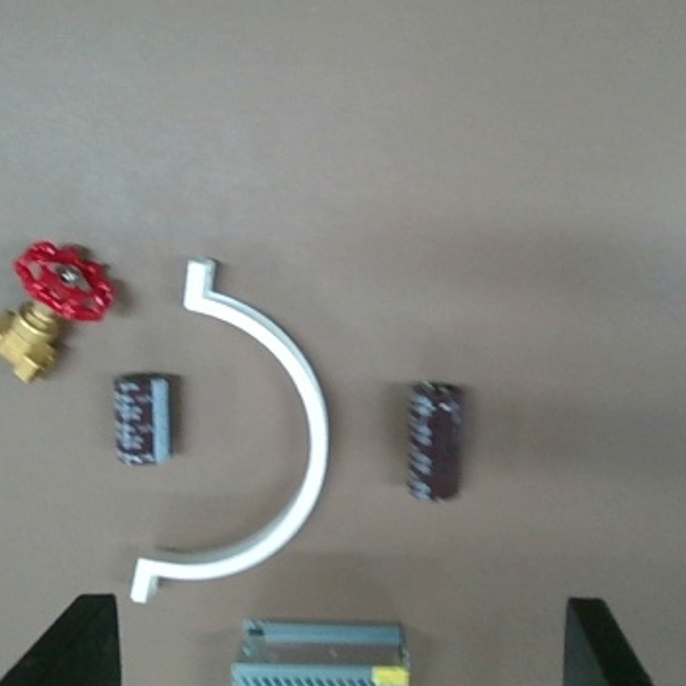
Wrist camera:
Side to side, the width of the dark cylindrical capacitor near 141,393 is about 28 millimeters.
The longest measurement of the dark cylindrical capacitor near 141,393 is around 49 millimeters.
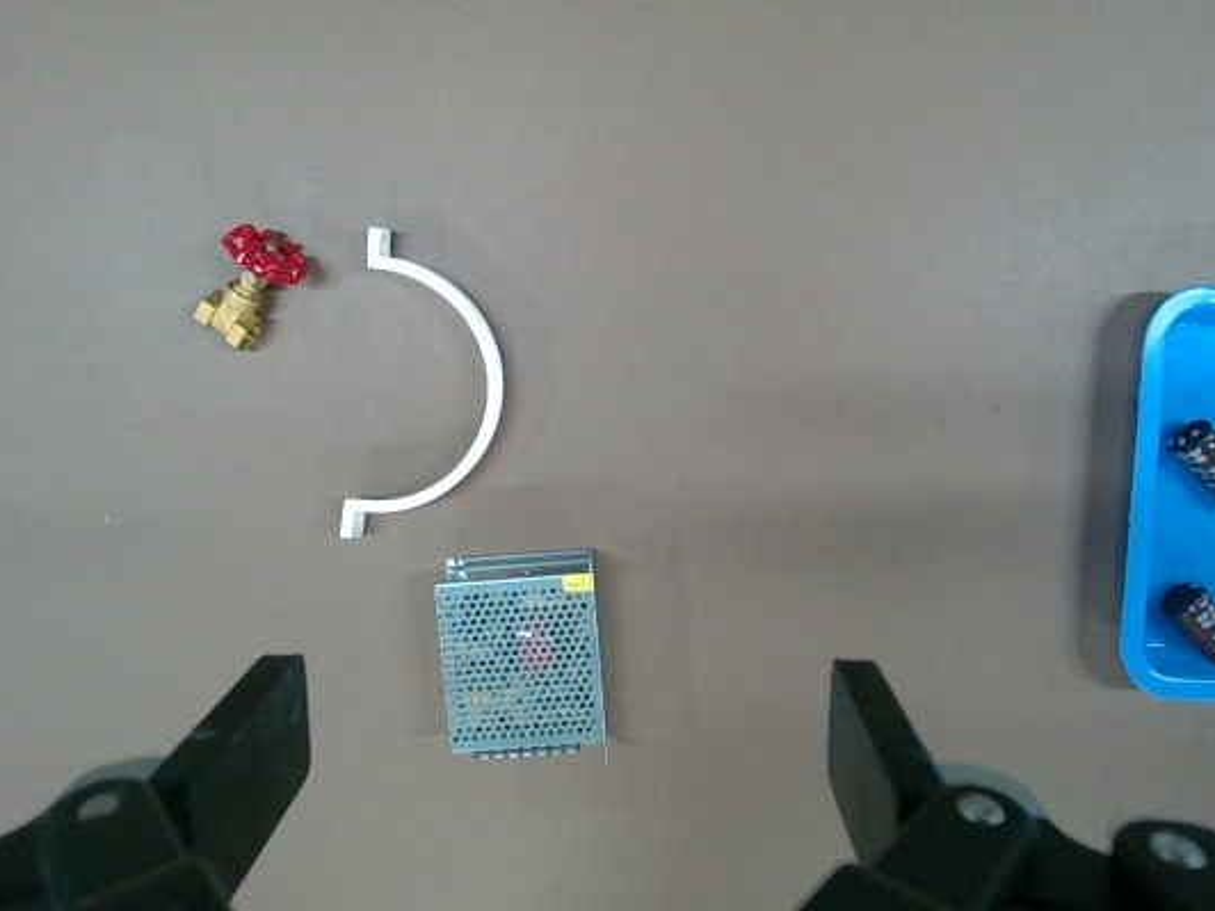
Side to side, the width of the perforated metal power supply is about 98 millimeters.
